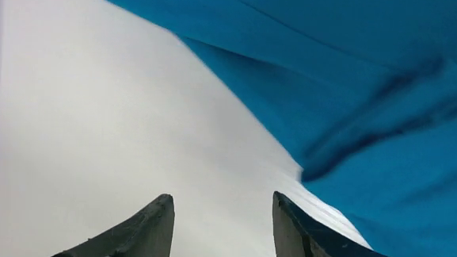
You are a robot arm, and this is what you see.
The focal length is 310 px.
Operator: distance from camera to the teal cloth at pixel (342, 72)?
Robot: 17.3 centimeters.
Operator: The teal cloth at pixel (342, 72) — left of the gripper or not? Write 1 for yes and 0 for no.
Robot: 0
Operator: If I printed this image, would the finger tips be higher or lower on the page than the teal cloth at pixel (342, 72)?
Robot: Lower.
